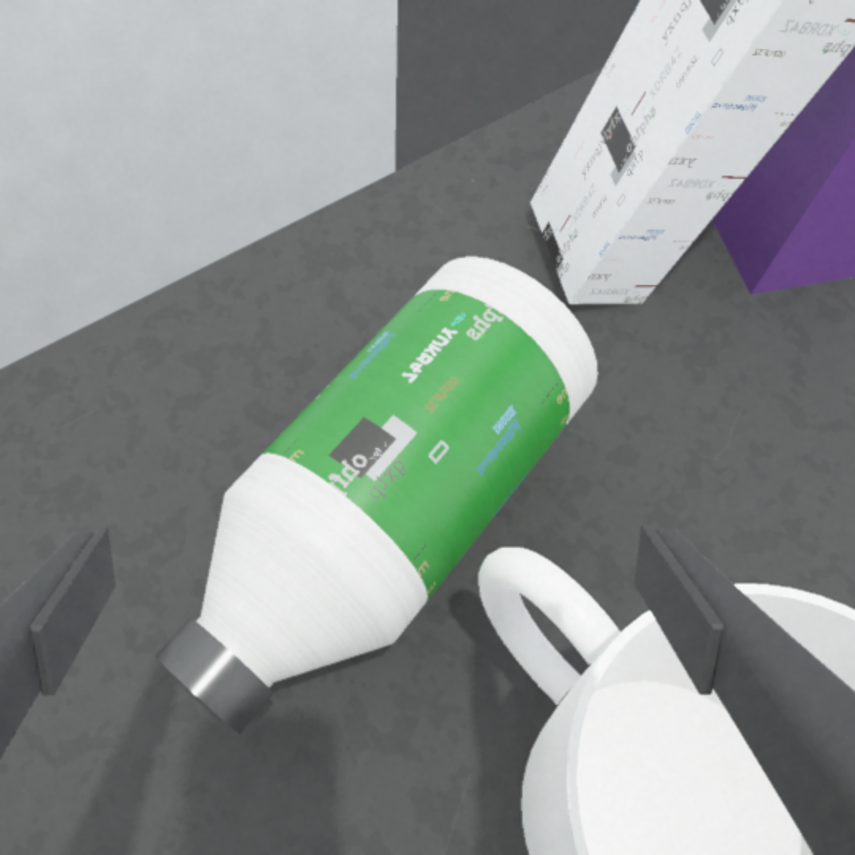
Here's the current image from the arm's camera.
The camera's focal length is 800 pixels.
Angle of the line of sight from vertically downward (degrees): 28
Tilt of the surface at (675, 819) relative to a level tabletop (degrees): 0
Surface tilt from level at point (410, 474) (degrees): 22
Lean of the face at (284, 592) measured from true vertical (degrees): 55
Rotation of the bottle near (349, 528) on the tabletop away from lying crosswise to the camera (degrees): 53
